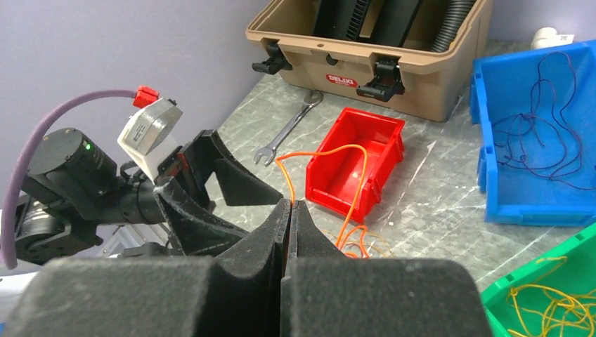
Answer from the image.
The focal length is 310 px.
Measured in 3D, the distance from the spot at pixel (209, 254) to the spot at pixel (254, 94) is 0.599 m.
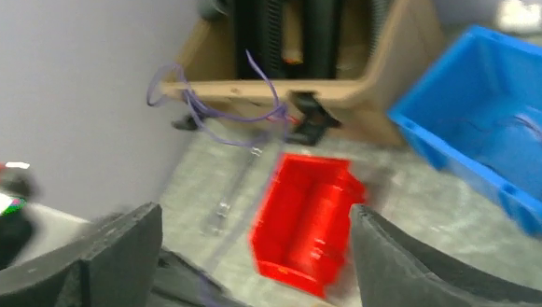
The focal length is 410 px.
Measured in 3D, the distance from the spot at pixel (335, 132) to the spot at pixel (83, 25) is 0.518 m.
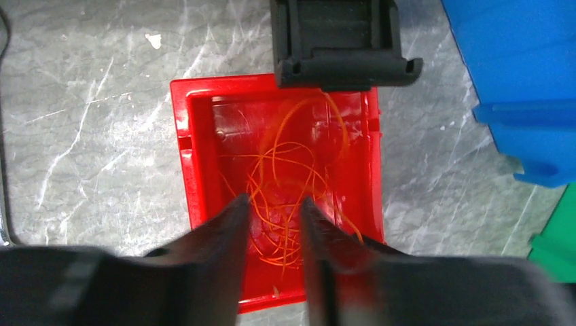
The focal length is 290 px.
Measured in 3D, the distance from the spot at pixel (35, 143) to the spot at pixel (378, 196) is 0.256 m.
